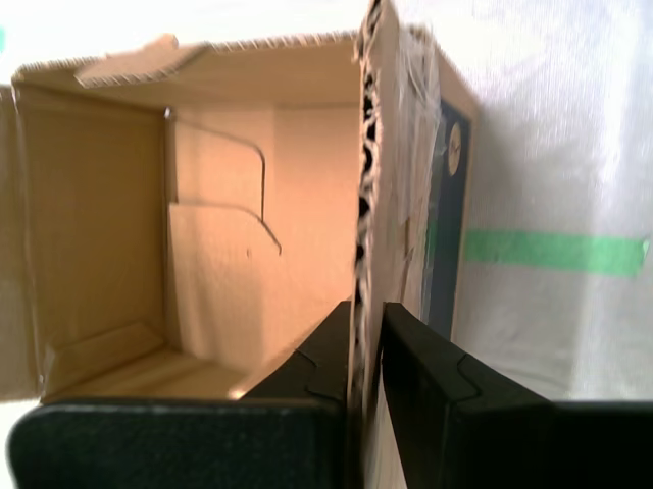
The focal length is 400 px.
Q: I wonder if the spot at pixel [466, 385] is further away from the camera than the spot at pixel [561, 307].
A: No.
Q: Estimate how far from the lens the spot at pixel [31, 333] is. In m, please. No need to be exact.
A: 0.24 m.
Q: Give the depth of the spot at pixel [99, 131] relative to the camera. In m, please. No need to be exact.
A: 0.26 m.
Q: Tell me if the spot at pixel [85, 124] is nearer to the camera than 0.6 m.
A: Yes.
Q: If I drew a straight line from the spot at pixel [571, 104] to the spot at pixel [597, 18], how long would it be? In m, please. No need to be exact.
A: 0.04 m.
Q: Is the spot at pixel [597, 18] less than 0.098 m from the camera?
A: No.
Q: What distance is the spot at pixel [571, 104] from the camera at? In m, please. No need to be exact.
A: 0.19 m.
